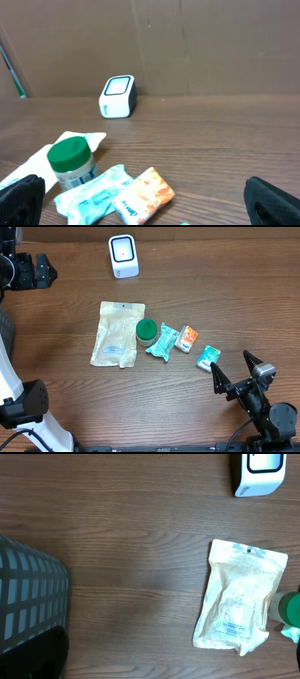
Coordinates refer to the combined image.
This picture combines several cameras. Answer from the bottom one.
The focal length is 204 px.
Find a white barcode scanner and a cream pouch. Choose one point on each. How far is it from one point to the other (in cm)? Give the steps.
White barcode scanner: pixel (258, 473), depth ≈ 38.8 cm
Cream pouch: pixel (239, 601), depth ≈ 41.2 cm
Offset in the image plane ≈ 25.2 cm
Depth offset = 41.2 − 38.8 = 2.4 cm
Distance = √(offset in the image plane² + depth offset²) = √(25.2² + 2.4²) = 25.3 cm
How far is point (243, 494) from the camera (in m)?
0.44
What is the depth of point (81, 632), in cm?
41.6
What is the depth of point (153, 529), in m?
0.43
